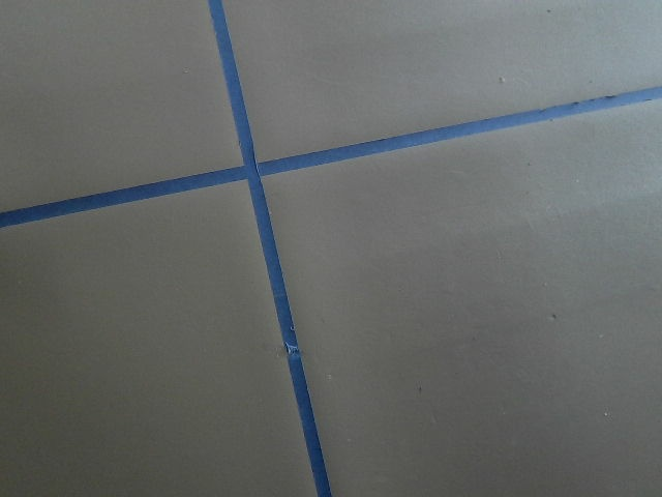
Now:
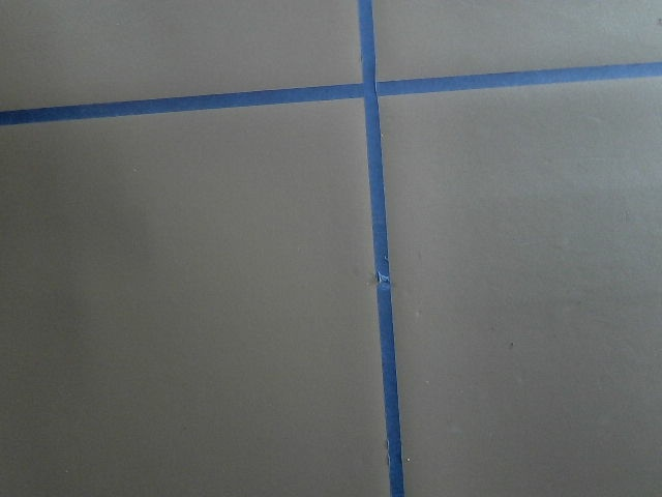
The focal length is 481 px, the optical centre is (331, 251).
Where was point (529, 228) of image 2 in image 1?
[418, 278]
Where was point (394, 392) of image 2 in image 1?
[319, 457]
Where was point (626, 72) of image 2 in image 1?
[479, 128]
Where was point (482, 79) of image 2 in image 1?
[355, 149]
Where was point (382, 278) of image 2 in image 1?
[290, 348]
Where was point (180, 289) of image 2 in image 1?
[86, 395]
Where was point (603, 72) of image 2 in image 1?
[460, 130]
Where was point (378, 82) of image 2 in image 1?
[258, 163]
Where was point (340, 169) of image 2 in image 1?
[234, 250]
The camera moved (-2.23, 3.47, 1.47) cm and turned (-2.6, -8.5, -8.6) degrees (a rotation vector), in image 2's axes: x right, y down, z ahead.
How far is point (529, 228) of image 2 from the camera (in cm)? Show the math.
In image 1: (418, 278)
Lens distortion: small
Without the rotation = (418, 278) rotated by (2.6, 8.5, 8.6) degrees = (490, 275)
Shift in y = 275 - 228 = 47 px
Pixels from centre = 275 - 251 = 24 px
Depth = (focal length * move down - pixels from centre * move ahead) / shift = (481 * 3.47 - 24 * 1.47) / 47 = (1669.07 - 35.28) / 47 = 1633.79 / 47 = 34.8 cm
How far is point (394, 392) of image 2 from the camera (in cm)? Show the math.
In image 1: (319, 457)
Lens distortion: small
Without the rotation = (319, 457) rotated by (2.6, 8.5, 8.6) degrees = (361, 433)
Shift in y = 433 - 392 = 41 px
Pixels from centre = 433 - 251 = 182 px
Depth = (focal length * move down - pixels from centre * move ahead) / shift = (481 * 3.47 - 182 * 1.47) / 41 = (1669.07 - 267.54) / 41 = 1401.53 / 41 = 34.2 cm
